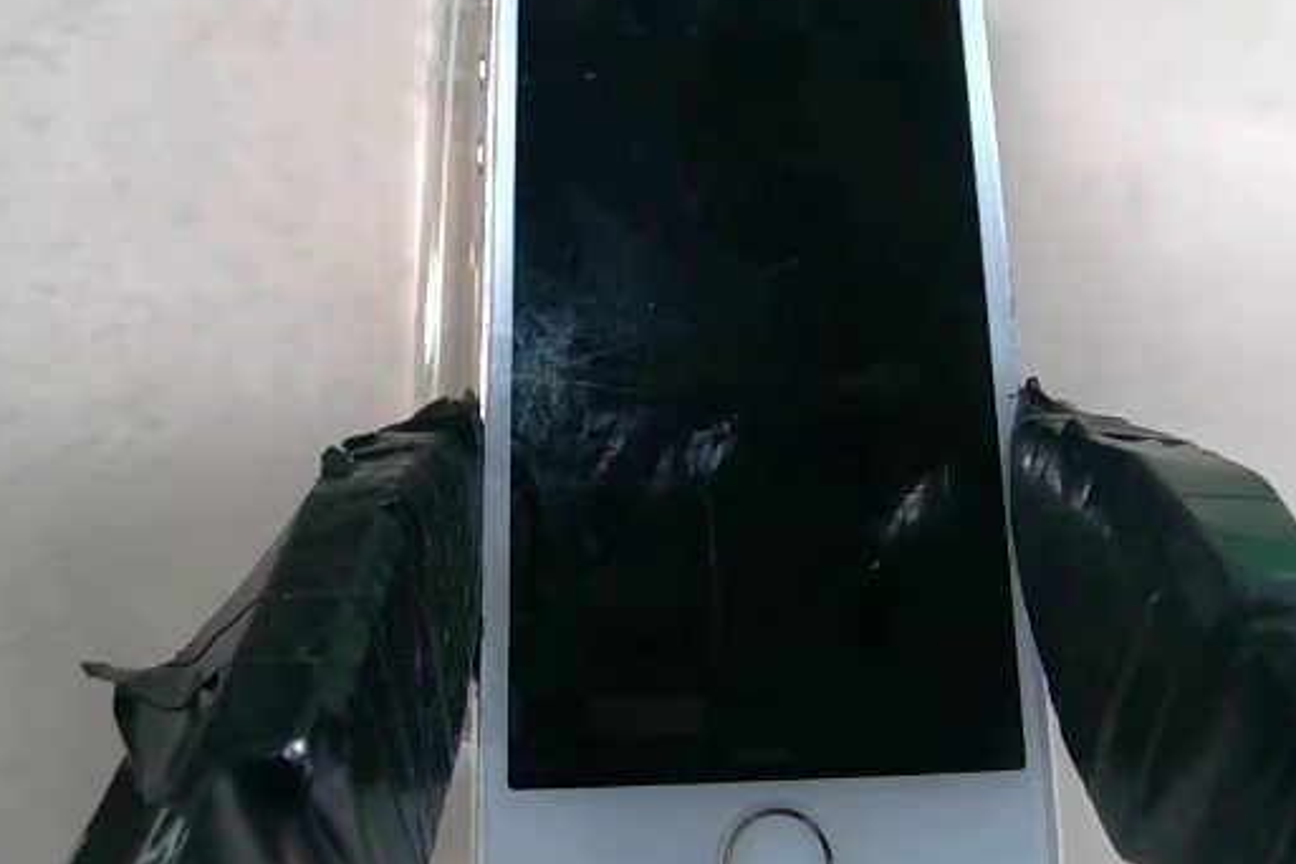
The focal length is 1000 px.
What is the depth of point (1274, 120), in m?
0.144
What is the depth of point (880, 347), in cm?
10.1
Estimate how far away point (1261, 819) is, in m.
0.059
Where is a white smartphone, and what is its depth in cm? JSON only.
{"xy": [766, 731], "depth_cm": 9.2}
